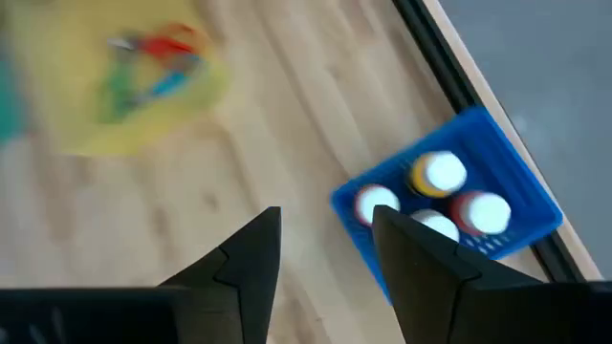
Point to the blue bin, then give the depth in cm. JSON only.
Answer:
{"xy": [525, 170], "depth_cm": 25.3}

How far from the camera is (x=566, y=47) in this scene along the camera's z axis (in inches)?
42.17

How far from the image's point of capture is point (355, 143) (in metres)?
0.334

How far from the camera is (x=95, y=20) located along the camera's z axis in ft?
1.326

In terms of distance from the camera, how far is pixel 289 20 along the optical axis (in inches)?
14.27

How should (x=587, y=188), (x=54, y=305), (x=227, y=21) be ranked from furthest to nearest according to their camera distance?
1. (x=587, y=188)
2. (x=227, y=21)
3. (x=54, y=305)

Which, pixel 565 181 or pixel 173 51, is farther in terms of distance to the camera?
pixel 565 181

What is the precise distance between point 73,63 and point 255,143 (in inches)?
10.83

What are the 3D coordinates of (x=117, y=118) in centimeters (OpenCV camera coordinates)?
(-22.9, -6.3, 37.9)

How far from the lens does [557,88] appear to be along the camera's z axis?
3.470ft

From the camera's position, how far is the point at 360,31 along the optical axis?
34.7cm

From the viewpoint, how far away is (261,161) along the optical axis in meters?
0.348

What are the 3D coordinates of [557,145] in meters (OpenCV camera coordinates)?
(0.857, -0.082, 1.043)

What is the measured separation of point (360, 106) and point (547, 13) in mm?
1205

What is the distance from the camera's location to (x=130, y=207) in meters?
0.366

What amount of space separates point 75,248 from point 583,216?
1.352 metres

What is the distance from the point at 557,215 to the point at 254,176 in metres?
0.277

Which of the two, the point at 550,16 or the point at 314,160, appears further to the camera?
the point at 550,16
